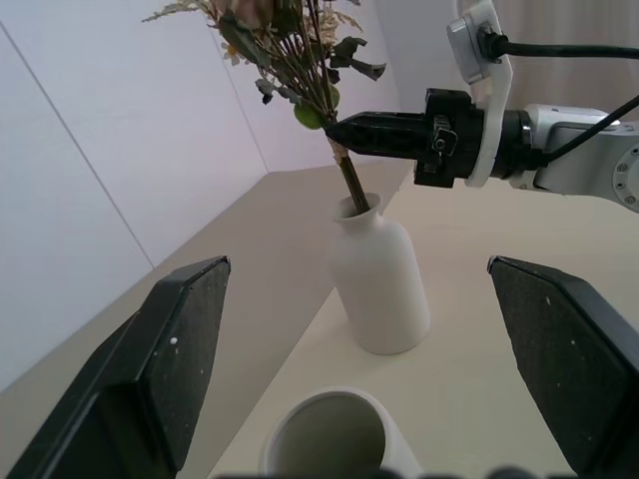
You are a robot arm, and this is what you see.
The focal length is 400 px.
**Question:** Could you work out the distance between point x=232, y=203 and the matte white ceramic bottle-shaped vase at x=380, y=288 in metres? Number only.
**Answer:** 0.611

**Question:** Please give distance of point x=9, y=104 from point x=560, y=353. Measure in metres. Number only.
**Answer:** 0.696

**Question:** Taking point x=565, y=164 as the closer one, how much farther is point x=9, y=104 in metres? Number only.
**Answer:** 0.276

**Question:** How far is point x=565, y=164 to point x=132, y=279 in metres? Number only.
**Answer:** 0.655

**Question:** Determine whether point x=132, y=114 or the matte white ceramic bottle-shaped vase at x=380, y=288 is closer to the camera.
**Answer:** matte white ceramic bottle-shaped vase at x=380, y=288

